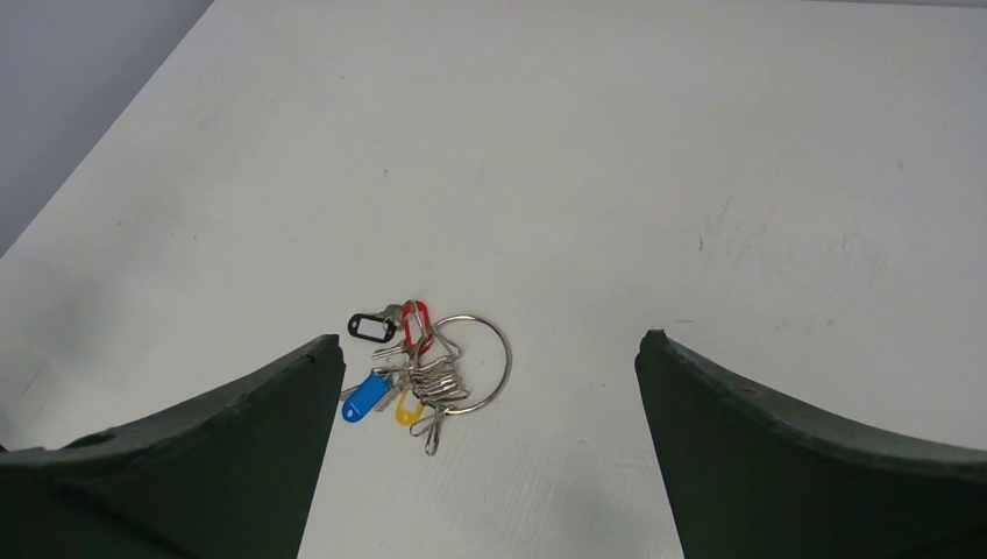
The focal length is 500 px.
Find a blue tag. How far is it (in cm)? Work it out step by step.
Pixel: (357, 407)
Edges: (345, 420), (384, 377)
Apparent size = √((384 - 345)² + (420 - 377)²) = 58 px
Real size ≈ 4.8 cm
Depth = focal length · real size / apparent size = 500 · 4.8 / 58 = 41.4 cm
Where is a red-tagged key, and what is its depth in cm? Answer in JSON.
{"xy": [409, 317], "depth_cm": 44.2}
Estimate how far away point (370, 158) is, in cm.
54.3
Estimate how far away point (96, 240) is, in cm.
61.4
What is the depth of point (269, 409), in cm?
9.9
